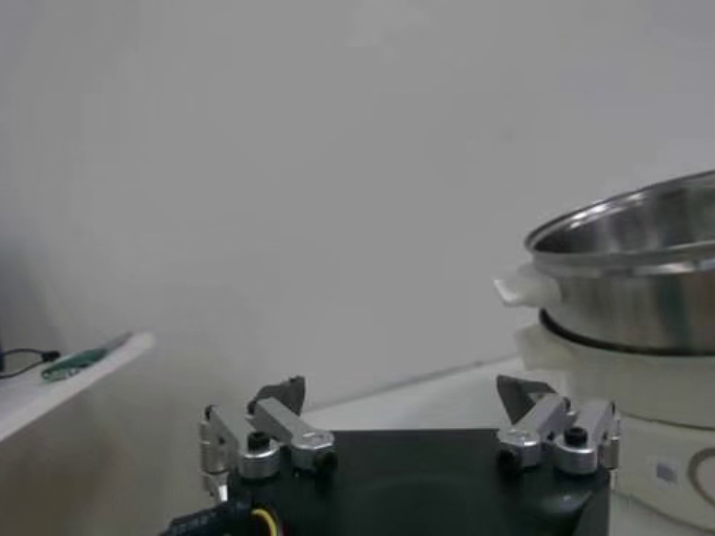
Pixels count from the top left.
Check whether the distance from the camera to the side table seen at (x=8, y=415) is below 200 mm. No.
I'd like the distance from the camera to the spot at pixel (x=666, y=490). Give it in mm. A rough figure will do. Roughly 332 mm.
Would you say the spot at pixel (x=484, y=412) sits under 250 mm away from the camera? No.
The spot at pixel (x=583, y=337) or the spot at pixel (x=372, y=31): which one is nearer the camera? The spot at pixel (x=583, y=337).
